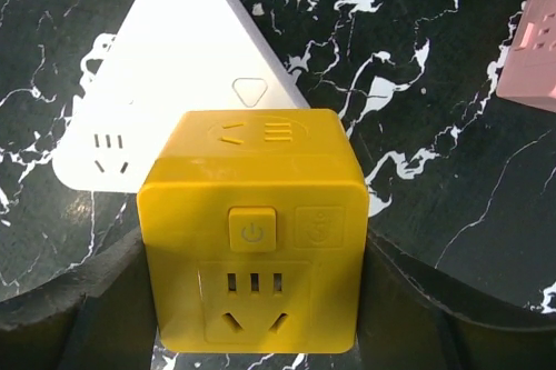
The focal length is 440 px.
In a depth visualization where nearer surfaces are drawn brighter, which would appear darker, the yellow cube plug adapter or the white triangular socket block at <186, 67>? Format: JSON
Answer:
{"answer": "the white triangular socket block"}
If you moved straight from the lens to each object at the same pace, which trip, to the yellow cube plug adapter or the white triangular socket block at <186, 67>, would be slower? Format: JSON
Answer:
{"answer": "the white triangular socket block"}
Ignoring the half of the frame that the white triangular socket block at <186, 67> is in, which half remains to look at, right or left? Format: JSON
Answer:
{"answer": "right"}
